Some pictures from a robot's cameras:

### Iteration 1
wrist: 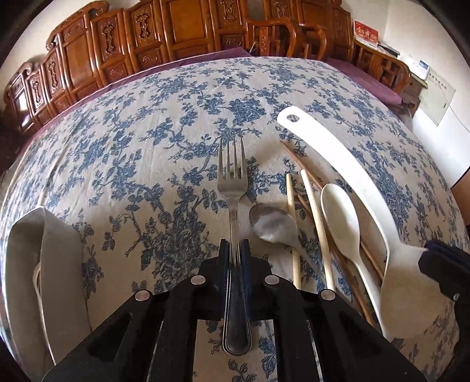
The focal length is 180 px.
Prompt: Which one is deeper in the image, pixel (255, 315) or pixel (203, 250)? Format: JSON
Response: {"result": "pixel (203, 250)"}

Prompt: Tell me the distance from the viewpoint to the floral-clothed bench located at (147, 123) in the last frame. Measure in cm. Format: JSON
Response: {"result_cm": 21.9}


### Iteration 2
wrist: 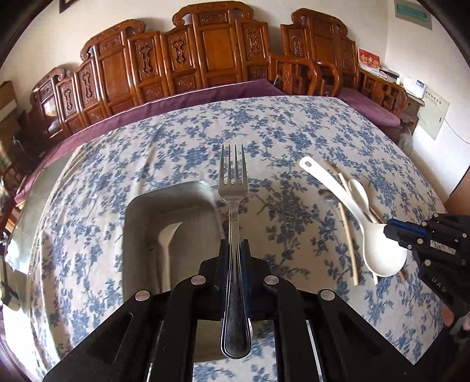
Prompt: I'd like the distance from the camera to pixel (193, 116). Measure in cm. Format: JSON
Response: {"result_cm": 47.7}

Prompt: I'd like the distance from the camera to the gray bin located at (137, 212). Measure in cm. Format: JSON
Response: {"result_cm": 22.7}

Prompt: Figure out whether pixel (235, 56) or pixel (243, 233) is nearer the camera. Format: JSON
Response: {"result": "pixel (243, 233)"}


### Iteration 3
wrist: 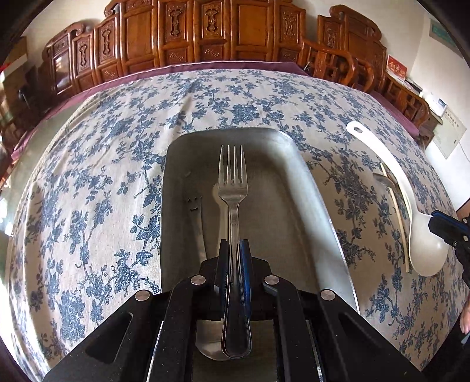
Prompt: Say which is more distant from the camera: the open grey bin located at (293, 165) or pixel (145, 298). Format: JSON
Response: {"result": "open grey bin located at (293, 165)"}

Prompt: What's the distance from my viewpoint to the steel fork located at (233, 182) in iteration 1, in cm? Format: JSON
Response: {"result_cm": 15.7}

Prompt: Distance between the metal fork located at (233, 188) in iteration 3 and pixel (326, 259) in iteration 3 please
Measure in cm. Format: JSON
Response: {"result_cm": 10.0}

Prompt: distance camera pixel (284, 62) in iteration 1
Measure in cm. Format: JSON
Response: {"result_cm": 35.4}

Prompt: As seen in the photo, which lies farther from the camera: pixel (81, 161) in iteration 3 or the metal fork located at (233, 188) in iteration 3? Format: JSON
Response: {"result": "pixel (81, 161) in iteration 3"}

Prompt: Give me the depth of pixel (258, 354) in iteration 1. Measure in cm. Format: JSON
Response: {"result_cm": 8.9}

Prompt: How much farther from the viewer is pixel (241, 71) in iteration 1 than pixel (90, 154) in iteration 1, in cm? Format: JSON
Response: {"result_cm": 10.8}

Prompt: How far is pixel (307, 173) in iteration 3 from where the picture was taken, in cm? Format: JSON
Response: {"result_cm": 14.5}

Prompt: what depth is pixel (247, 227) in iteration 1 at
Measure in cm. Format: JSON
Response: {"result_cm": 13.9}

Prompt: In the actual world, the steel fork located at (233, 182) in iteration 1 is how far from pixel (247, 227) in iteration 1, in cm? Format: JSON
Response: {"result_cm": 4.2}

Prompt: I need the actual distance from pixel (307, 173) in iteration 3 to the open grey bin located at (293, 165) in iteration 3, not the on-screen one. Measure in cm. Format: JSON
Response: {"result_cm": 2.7}

